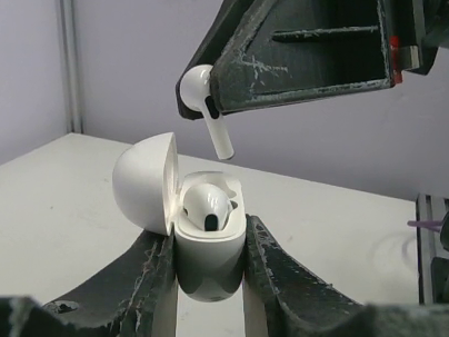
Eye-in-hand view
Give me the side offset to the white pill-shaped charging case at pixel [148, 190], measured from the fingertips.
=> Around 1.7 centimeters to the left.
